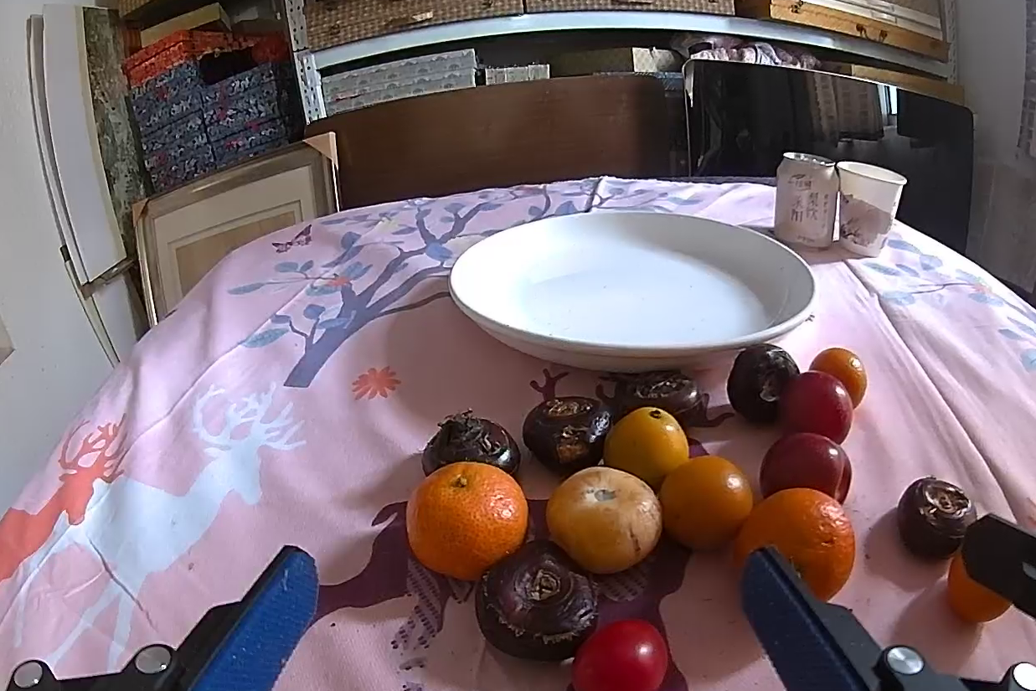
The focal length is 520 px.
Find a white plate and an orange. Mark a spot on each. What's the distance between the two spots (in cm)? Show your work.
White plate: pixel (610, 289), depth ~ 37.1 cm
Orange: pixel (466, 516), depth ~ 17.7 cm
Difference in the image plane ~ 15.0 cm
Depth difference = 37.1 - 17.7 = 19.4 cm
Distance = sqrt(difference in the image plane**2 + depth difference**2) = sqrt(15.0**2 + 19.4**2) = 24.5 cm
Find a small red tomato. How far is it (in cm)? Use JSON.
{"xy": [620, 667], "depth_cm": 13.5}
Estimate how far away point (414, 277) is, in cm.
43.8
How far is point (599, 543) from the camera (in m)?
0.174
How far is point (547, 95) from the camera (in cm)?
106.6
